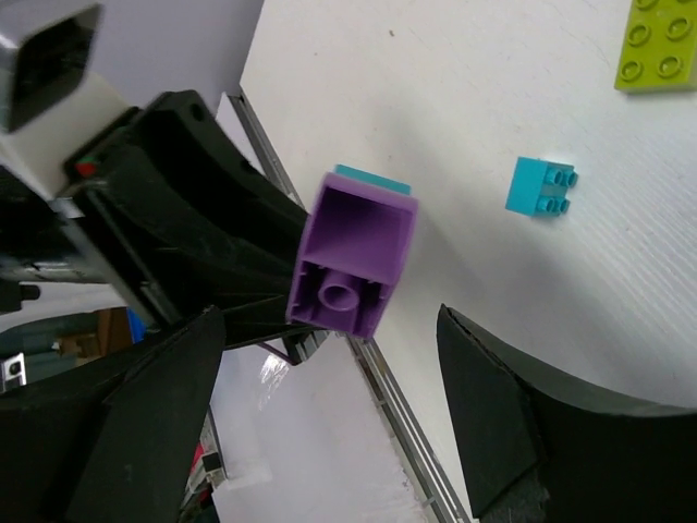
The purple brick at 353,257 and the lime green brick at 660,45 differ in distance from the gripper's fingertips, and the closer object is the purple brick.
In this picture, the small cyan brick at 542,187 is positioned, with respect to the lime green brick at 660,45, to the left.
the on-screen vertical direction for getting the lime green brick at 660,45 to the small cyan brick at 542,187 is down
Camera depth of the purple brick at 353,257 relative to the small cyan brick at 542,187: closer.
